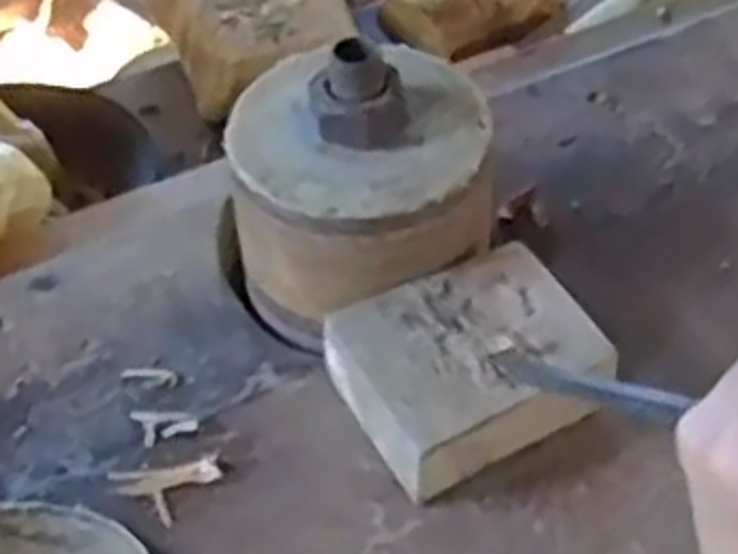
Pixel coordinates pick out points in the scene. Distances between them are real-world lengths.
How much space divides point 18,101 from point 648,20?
1.122 feet

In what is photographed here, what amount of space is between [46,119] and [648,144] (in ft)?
1.075

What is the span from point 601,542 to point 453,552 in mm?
50

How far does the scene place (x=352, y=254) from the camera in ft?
1.514

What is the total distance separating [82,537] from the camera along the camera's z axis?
0.442 meters

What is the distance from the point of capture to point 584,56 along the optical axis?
628 millimetres

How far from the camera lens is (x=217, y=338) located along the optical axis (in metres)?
0.503

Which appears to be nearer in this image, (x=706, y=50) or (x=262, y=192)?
(x=262, y=192)

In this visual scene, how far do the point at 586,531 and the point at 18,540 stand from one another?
19.4 cm

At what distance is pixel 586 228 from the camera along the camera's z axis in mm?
540

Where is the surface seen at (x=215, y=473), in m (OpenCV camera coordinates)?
(-0.054, 0.069, 0.457)

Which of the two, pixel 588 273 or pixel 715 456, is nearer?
pixel 715 456

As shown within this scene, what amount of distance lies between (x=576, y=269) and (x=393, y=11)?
30.0cm

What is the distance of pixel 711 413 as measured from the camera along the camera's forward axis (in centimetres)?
30.2

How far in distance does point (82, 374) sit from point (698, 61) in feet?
1.078

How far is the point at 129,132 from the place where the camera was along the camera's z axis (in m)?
0.692

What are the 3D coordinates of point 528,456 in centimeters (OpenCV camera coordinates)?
(5.7, 6.4, 46.1)

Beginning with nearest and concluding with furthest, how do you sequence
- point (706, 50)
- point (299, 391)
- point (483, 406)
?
point (483, 406)
point (299, 391)
point (706, 50)

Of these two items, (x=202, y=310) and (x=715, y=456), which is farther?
(x=202, y=310)

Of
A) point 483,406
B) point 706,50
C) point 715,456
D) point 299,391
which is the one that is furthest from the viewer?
point 706,50

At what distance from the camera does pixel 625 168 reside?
1.849 ft

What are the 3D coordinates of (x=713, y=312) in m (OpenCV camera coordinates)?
(0.135, 0.014, 0.505)

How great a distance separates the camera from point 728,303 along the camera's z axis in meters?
0.510
